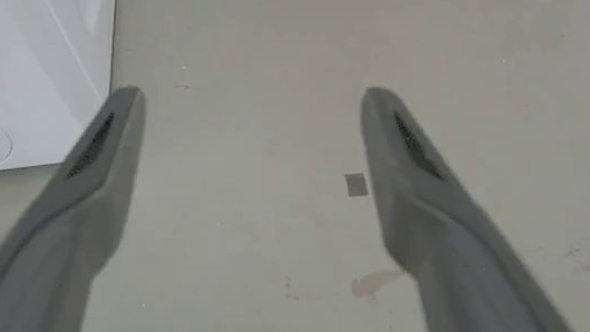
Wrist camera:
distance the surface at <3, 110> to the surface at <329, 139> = 27.5 centimeters
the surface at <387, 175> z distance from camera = 9.7 centimeters
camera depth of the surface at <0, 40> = 31.0 centimeters
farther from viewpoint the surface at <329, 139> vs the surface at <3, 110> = the surface at <329, 139>
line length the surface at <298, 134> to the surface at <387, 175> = 41.7 centimeters
